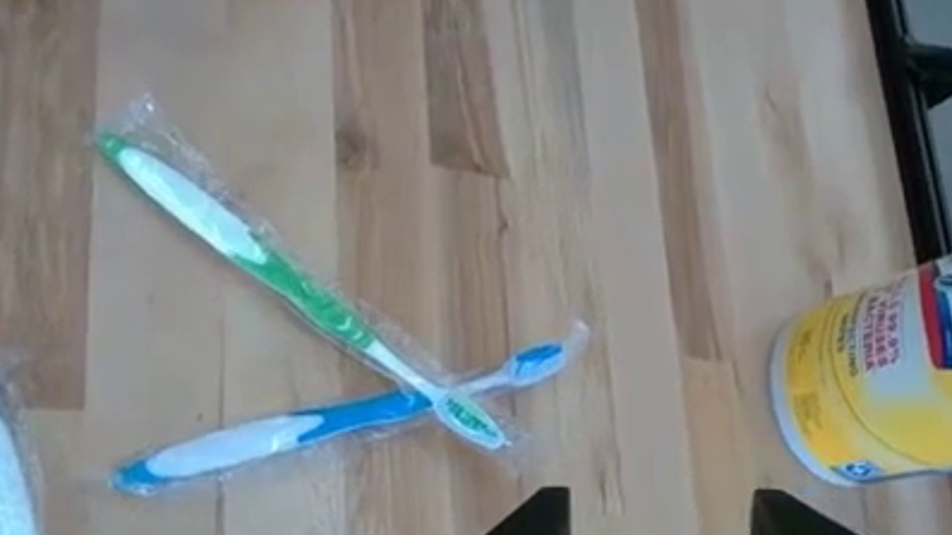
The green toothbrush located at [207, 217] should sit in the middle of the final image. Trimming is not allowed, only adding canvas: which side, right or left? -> left
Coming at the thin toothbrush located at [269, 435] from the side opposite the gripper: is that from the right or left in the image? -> left
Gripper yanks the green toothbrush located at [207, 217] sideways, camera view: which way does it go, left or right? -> right
